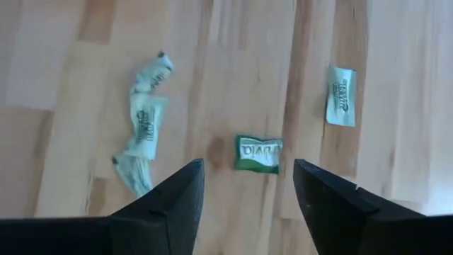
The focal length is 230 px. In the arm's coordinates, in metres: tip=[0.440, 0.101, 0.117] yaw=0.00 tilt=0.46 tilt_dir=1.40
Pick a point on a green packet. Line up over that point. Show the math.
Green packet: pixel (258, 151)
Where the gripper would land: (230, 157)
Gap right in the image ≈ 0.027 m
Gap up in the image ≈ 0.006 m
Image right, in the arm's axes = (cos(yaw), sin(yaw)) = (cos(0.00), sin(0.00)) = (1.000, 0.000)
Image up, in the arm's axes = (-sin(yaw), cos(yaw)) = (0.000, 1.000)
Move = gap right × image right + gap up × image up = 0.027 × (1.000, 0.000) + 0.006 × (0.000, 1.000) = (0.027, 0.006) m
Target = tip + move = (0.440, 0.101) + (0.027, 0.006) = (0.467, 0.107) m
Distance to move = √(0.027² + 0.006²) = 0.028 m
Lined up already (within 0.02 m)? 0.028 ≥ 0.02, so no
